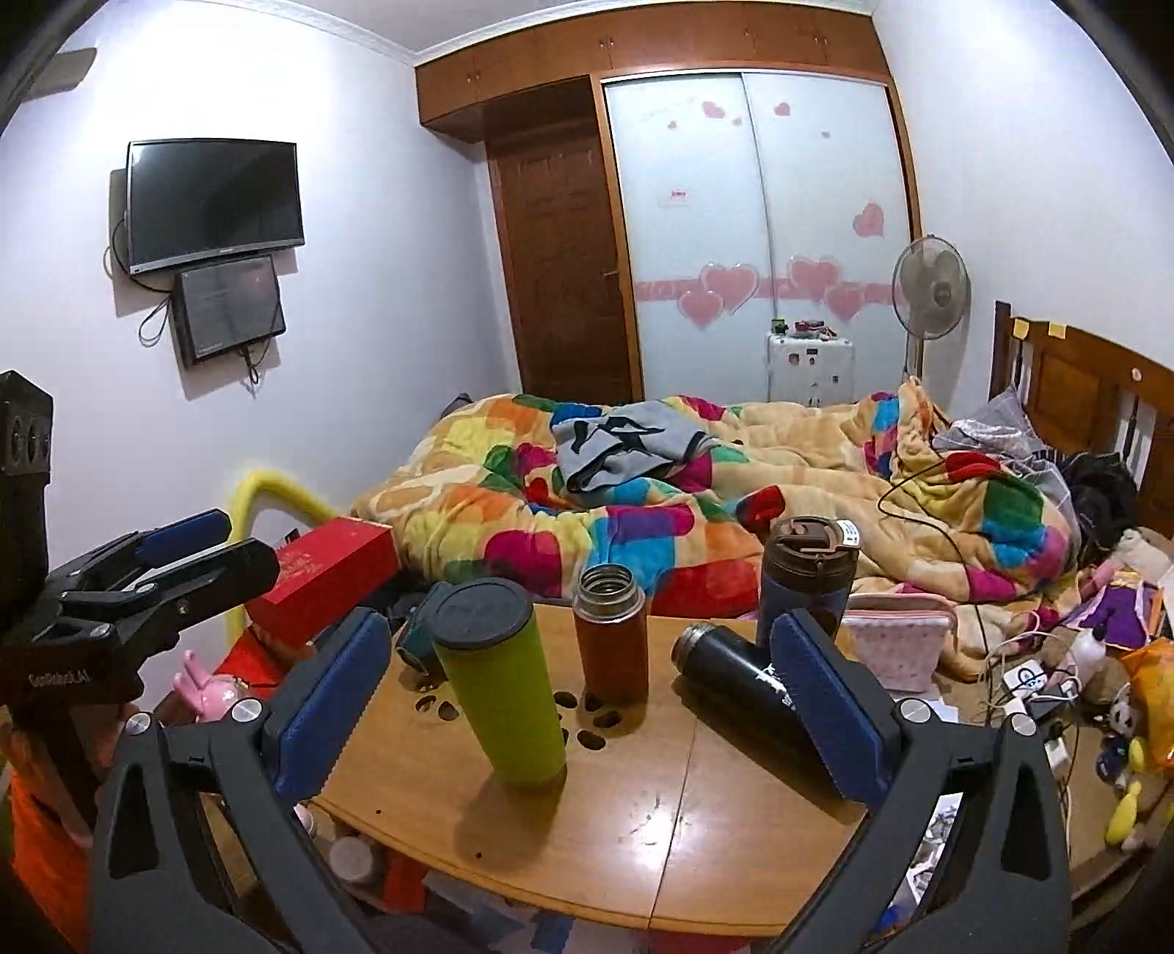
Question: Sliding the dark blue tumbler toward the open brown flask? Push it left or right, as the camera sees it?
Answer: Left

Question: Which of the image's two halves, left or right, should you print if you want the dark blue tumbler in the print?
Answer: Right

